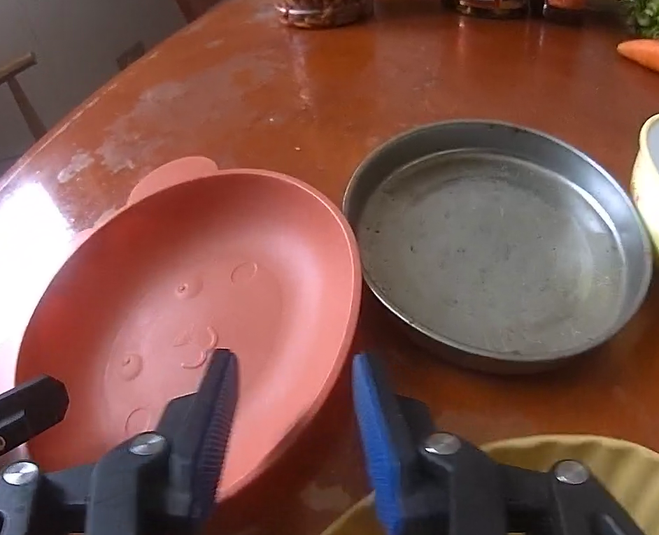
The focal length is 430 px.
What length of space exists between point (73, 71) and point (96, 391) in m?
1.11

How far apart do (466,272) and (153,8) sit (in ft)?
4.46

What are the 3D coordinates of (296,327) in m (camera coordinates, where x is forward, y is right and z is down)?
(0.164, -0.013, 0.023)

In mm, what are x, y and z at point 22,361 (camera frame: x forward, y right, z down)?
(141, -124, 40)

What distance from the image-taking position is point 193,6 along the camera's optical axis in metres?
0.90

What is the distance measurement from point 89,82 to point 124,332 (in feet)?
3.68

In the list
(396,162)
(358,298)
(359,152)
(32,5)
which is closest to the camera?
(358,298)

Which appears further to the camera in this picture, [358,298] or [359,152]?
[359,152]

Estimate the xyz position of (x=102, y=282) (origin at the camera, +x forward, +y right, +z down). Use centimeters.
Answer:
(18.0, -10.4, 0.8)

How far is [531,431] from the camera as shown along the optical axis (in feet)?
0.45

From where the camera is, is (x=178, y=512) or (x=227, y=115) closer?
(x=178, y=512)

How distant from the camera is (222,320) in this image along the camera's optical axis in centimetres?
17.3

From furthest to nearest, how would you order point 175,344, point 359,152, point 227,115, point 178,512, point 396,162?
1. point 227,115
2. point 359,152
3. point 396,162
4. point 175,344
5. point 178,512

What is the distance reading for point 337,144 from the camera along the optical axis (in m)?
0.25

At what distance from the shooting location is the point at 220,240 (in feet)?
0.63

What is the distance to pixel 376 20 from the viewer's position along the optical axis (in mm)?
365

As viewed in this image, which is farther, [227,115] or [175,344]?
[227,115]

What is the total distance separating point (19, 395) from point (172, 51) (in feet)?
1.26

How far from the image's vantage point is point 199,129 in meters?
0.28

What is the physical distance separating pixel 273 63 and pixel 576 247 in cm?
26.8

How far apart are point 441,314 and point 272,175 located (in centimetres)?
9.2

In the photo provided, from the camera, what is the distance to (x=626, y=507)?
9.5cm

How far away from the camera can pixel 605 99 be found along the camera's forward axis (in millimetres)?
257
